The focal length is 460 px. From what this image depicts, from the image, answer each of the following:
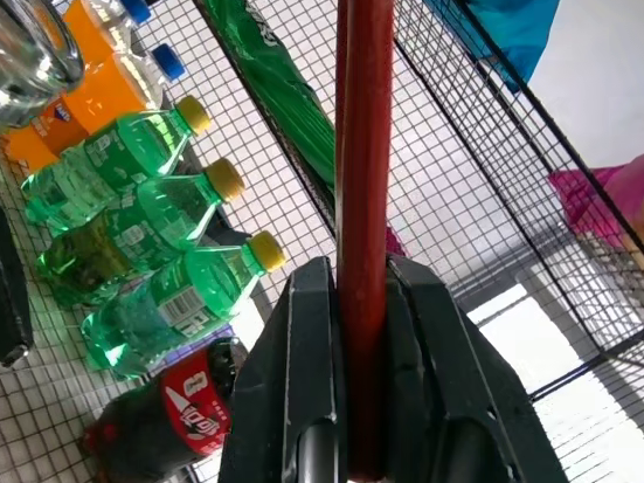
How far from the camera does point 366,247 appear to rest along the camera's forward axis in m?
0.070

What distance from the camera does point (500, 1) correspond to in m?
0.313

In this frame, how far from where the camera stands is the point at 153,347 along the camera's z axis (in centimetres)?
31.9

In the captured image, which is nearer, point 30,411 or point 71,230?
point 30,411

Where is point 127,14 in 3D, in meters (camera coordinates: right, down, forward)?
(-0.166, -0.195, 0.381)

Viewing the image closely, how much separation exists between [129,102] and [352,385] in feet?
1.200

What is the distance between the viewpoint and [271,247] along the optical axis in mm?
329

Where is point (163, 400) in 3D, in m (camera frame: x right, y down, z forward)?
(-0.092, 0.092, 0.265)

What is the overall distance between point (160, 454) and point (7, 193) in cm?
22.2

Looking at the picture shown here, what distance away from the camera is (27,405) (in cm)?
25.2

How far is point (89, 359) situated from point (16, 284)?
0.790ft

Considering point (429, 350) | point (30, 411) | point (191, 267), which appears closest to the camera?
point (429, 350)

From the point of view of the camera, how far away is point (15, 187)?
34.0 cm

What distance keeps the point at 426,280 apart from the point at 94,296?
1.013 feet

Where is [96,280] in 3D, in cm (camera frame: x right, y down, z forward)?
(-16.0, 2.7, 32.1)

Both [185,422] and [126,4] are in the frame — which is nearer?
[185,422]

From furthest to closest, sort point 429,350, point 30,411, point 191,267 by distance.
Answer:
point 191,267 → point 30,411 → point 429,350

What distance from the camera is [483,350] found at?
0.069 metres

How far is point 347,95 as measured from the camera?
0.233ft

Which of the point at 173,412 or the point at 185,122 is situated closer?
the point at 173,412

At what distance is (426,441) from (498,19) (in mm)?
349

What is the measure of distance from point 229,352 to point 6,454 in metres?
0.121

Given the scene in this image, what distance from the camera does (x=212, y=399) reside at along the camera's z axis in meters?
0.262
